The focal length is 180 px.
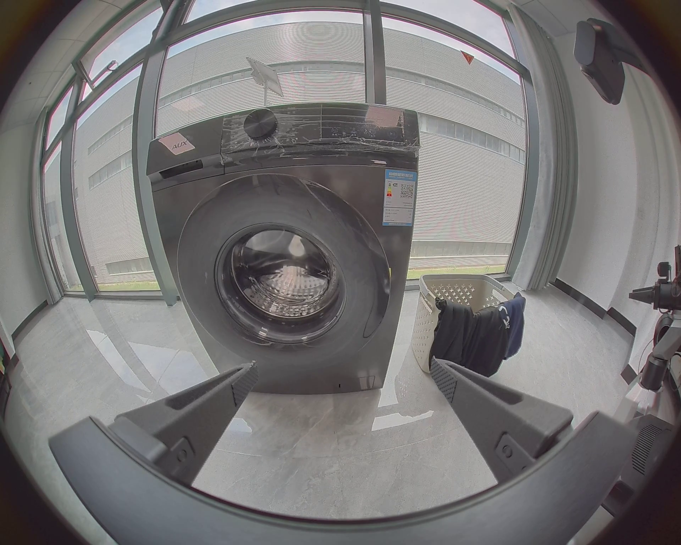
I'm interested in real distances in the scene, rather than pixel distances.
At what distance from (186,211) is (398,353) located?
0.912 metres

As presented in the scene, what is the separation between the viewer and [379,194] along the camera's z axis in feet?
1.089

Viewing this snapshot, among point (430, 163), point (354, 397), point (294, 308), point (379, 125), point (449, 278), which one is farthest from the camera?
point (430, 163)

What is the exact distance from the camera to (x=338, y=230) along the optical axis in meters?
0.326

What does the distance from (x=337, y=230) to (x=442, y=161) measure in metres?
1.179

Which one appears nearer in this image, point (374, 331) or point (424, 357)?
point (374, 331)

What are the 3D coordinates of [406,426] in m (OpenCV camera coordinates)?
(0.220, 0.512, 0.479)

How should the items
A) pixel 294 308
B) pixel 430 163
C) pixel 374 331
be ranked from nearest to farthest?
1. pixel 374 331
2. pixel 294 308
3. pixel 430 163

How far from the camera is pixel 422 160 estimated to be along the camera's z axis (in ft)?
3.310

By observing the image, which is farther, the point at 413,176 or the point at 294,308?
the point at 294,308

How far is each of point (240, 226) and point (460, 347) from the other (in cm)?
69.4

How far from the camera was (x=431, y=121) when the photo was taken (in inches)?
35.17

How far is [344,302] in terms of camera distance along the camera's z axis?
16.00 inches

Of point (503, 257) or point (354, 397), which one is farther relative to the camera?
point (503, 257)

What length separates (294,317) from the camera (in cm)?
50.3

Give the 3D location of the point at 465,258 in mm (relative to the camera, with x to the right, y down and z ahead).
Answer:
(1047, -112, 1353)

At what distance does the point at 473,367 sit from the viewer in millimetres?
560

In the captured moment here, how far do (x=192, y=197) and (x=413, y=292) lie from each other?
132.8cm

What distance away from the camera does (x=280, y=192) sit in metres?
0.291

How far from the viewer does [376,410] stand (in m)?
0.544

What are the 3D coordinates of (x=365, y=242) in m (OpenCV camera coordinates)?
(0.047, -0.054, 0.334)

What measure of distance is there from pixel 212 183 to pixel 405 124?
1.263ft

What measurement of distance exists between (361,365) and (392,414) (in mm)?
229
